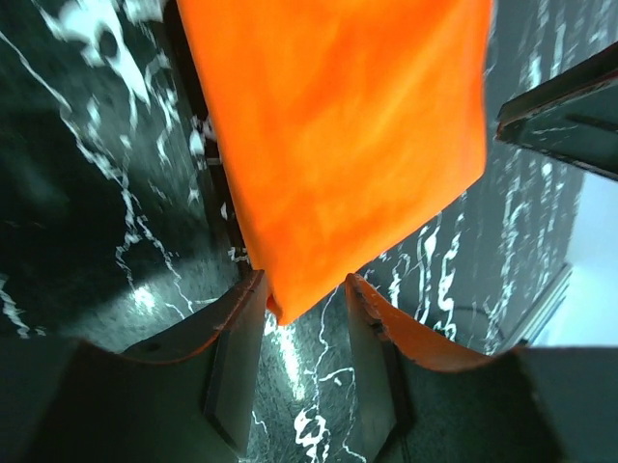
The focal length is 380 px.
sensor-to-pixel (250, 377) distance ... 4.4 in
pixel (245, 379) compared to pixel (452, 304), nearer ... pixel (245, 379)
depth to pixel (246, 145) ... 5.6 in
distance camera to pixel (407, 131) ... 7.6 in
